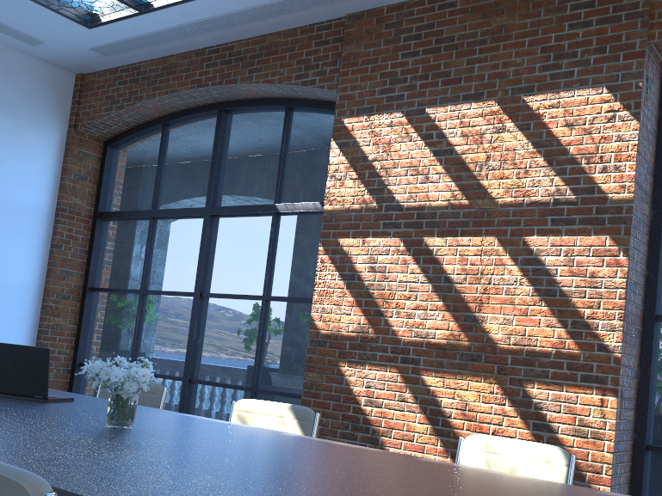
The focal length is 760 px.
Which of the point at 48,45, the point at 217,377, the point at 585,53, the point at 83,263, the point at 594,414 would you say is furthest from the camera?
the point at 83,263

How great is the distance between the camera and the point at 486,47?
17.9 feet

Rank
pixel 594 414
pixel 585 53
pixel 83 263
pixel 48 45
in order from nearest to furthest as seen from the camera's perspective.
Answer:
pixel 594 414 < pixel 585 53 < pixel 48 45 < pixel 83 263

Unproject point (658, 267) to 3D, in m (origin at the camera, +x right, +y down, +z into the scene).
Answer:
(2.10, 0.13, 4.82)

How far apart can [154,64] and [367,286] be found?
363cm

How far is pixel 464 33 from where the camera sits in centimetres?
561

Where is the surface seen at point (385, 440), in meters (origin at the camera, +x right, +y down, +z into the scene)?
(0.39, 1.37, 5.35)

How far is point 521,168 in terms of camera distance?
16.8ft

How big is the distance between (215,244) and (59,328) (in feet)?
7.09

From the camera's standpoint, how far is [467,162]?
17.6 feet

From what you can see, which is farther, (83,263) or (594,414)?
(83,263)

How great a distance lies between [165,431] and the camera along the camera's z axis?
3186mm

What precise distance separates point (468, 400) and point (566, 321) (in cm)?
84

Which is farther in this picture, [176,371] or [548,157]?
[176,371]

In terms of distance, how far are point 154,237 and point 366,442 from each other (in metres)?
3.68

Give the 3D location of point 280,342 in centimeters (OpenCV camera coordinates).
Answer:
(-45, 84, 676)

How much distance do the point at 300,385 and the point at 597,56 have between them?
3.51 meters

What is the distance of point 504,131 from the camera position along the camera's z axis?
5249 mm

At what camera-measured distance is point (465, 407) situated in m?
5.02

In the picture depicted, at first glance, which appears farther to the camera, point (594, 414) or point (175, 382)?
point (175, 382)

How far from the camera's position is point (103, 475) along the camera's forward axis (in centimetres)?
201

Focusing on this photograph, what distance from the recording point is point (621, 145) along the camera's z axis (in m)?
4.72

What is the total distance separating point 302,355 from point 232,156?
2.21 metres
